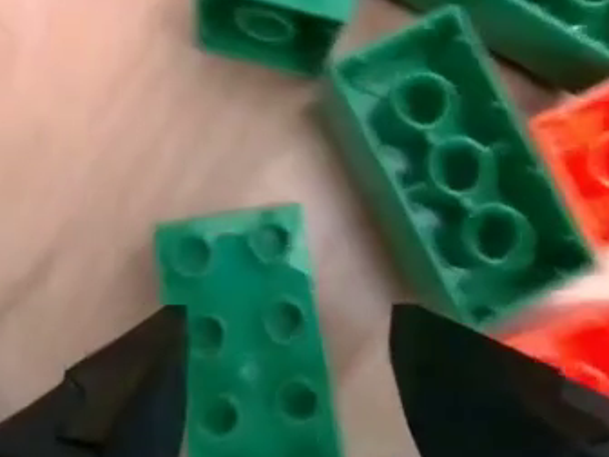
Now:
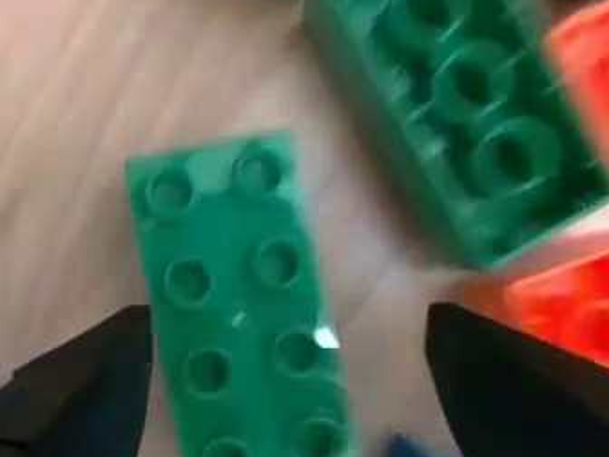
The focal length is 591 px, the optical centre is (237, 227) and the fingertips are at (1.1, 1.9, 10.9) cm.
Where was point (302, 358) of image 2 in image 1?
[301, 406]
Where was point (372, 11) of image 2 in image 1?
[373, 99]
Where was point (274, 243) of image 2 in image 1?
[281, 303]
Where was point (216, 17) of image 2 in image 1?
[237, 97]
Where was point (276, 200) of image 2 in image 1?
[285, 266]
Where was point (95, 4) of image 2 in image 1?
[131, 82]
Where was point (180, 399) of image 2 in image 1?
[194, 440]
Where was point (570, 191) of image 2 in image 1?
[546, 262]
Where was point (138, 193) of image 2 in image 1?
[164, 254]
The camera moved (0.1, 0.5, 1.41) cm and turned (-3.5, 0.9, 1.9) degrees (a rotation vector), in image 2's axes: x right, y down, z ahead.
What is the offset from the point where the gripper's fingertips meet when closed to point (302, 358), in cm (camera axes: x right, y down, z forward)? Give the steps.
Match in image 1: (301, 406)
Lens distortion: small
Without the rotation = (301, 406) rotated by (3.5, -0.9, -1.9) degrees = (296, 365)
Shift in y = 365 - 358 = 7 px, too small to triangulate
Depth by eye ≈ 10.3 cm
Right of the camera = (x - centre x) × depth / focal length = (302 - 237) × 10.3 / 591 = 1.1 cm
Down from the camera = (y - centre y) × depth / focal length = (358 - 227) × 10.3 / 591 = 2.3 cm
Offset = (right, down, depth) - fingertips = (1.1, 2.3, 10.3) - (1.1, 1.9, 10.9) = (0.0, 0.4, -0.6) cm
Would closing now pinch that exact spot? yes
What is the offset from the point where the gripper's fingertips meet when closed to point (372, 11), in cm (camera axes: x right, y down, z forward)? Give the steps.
Match in image 1: (373, 99)
Lens distortion: small
Without the rotation = (373, 99) rotated by (3.5, -0.9, -1.9) degrees = (360, 57)
Shift in y = 57 - 11 = 46 px
Pixels from centre = 57 - 227 = -170 px
Depth = (focal length × move down - pixels from centre × move ahead) / shift = (591 × 0.5 - (-170) × 1.41) / 46 = (295.5 - (-239.7)) / 46 = 535.2 / 46 = 11.6 cm
Right of the camera = (x - centre x) × depth / focal length = (372 - 237) × 11.6 / 591 = 2.6 cm
Down from the camera = (y - centre y) × depth / focal length = (11 - 227) × 11.6 / 591 = -4.2 cm
Offset = (right, down, depth) - fingertips = (2.6, -4.2, 11.6) - (1.1, 1.9, 10.9) = (1.5, -6.1, 0.7) cm
Would closing now pinch that exact spot? no
